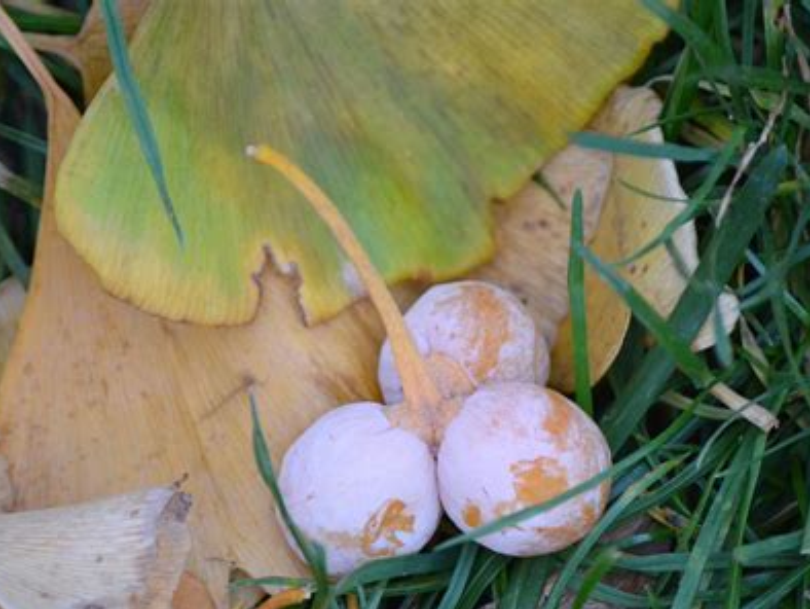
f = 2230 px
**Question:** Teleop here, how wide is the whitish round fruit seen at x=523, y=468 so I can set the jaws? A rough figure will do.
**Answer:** 24 mm

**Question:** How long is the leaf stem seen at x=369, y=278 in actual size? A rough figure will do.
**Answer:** 43 mm

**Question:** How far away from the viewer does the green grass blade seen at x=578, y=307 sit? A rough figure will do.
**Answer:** 315 mm

